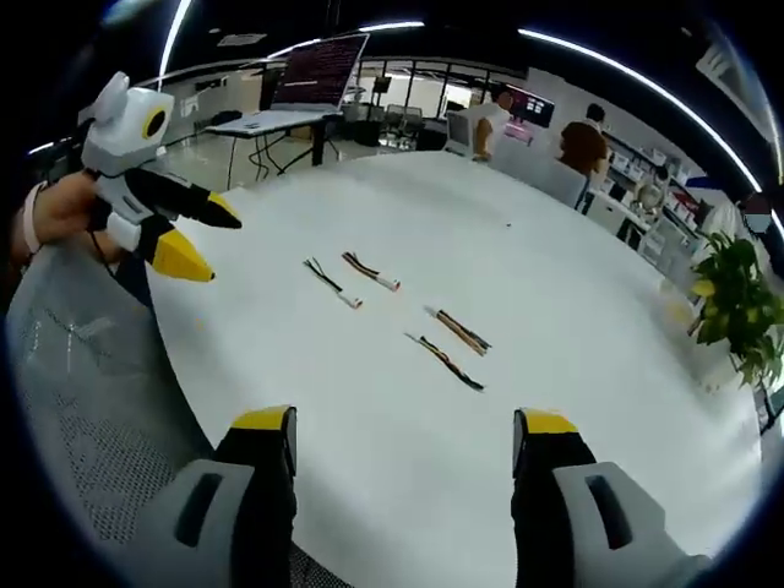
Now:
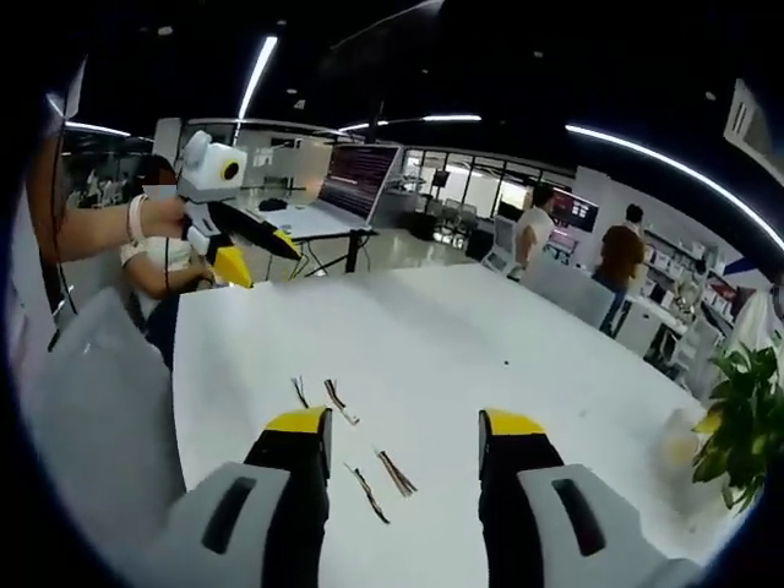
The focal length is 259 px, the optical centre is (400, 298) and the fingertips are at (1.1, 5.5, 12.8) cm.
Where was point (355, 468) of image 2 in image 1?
[420, 336]
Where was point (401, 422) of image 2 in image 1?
[442, 279]
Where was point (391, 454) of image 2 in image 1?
[448, 312]
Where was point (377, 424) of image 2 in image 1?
[423, 284]
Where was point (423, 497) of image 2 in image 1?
[499, 351]
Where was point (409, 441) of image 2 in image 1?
[460, 296]
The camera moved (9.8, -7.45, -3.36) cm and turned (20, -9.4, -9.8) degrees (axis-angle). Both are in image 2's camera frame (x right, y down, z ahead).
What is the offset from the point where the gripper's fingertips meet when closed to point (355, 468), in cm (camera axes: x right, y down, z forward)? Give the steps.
Match in image 1: (420, 336)
Lens distortion: too large to triangulate
Depth ≈ 25.8 cm
Right of the camera ≈ -5.4 cm
Down from the camera ≈ 20.4 cm
Offset = (right, down, depth) - fingertips = (-5.4, 20.4, 25.8) - (1.1, 5.5, 12.8) = (-6.5, 14.9, 13.0) cm
Is that point where the fingertips would close? no
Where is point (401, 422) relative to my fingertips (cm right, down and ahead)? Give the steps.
Match in image 1: (442, 279)
Lens distortion: small
Corrected for the turn = (442, 279) rotated by (-20, 9.4, 9.8) degrees = (485, 384)
Parallax in x = 485 - 401 = 84 px
Pixels from centre = 485 - 400 = 85 px
Depth = (focal length * move right - pixels from centre * move ahead) / parallax = (259 * 9.8 - 85 * (-3.36)) / 84 = (2538.2 - (-285.6)) / 84 = 2823.8 / 84 = 33.6 cm
Right of the camera ≈ 0.1 cm
Down from the camera ≈ 17.4 cm
Offset = (right, down, depth) - fingertips = (0.1, 17.4, 33.6) - (1.1, 5.5, 12.8) = (-1.0, 11.9, 20.8) cm
Is that point where the fingertips would close? no
